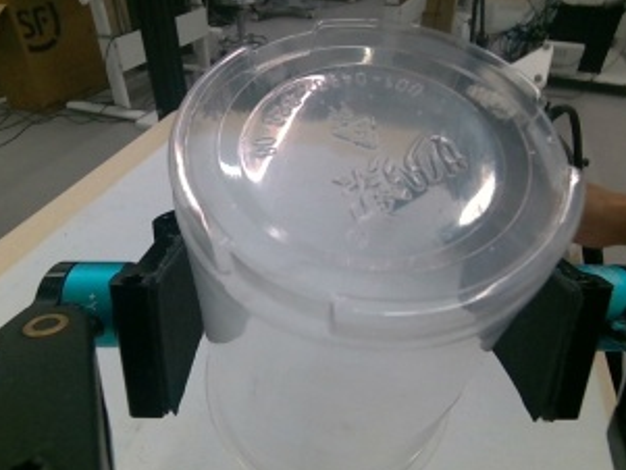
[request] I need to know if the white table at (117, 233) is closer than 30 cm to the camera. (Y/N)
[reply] N
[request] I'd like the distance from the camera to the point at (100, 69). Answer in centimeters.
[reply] The point at (100, 69) sits about 248.1 cm away.
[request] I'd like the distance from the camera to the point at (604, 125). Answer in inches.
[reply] Estimated at 93.6 in.
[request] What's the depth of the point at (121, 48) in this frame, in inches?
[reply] Approximately 81.4 in.
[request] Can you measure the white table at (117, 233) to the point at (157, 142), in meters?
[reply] It's about 0.257 m.
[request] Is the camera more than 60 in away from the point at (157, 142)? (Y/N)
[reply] N
